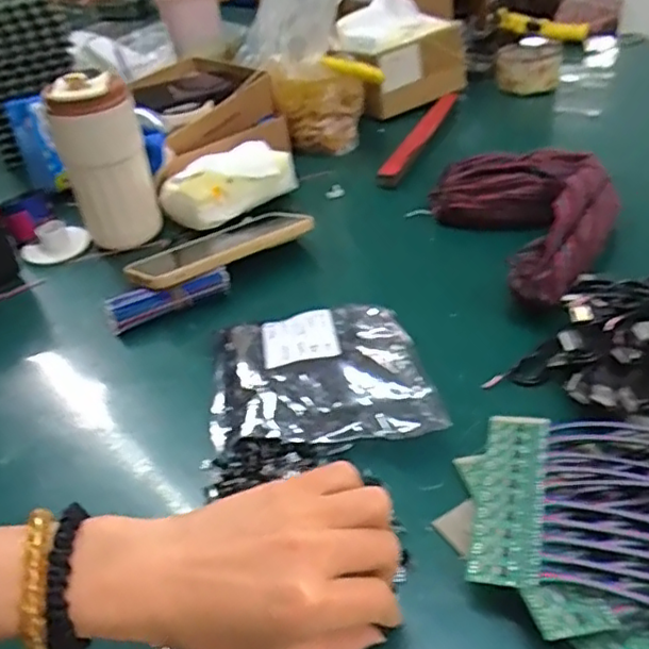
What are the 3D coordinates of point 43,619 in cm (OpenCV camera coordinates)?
(-10.9, 11.4, 25.3)

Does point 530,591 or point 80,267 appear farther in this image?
point 80,267

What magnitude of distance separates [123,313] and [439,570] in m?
0.34

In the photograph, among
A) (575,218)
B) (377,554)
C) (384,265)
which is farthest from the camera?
(384,265)

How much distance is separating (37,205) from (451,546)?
21.27 inches

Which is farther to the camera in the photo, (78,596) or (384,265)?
(384,265)

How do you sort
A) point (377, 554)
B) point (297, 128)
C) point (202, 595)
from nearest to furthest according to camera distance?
point (202, 595) < point (377, 554) < point (297, 128)

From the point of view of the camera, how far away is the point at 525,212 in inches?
24.07

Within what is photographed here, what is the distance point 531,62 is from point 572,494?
0.70 meters

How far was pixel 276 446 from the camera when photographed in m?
0.40

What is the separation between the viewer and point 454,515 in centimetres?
35.7

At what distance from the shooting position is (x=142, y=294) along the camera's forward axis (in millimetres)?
544

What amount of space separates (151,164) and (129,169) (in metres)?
0.05

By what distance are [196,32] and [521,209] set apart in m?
0.58

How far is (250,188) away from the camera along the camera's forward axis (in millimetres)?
667

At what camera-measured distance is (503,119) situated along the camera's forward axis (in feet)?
2.87

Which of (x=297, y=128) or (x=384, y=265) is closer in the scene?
(x=384, y=265)

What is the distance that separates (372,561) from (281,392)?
0.16 m

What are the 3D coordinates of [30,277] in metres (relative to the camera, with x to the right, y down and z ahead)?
(-0.290, -0.047, 0.645)

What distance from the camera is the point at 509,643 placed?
30.4 centimetres

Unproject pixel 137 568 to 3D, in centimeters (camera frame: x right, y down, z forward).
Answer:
(-7.7, 10.0, 26.8)

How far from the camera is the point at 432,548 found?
1.139 ft

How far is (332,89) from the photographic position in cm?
77.5
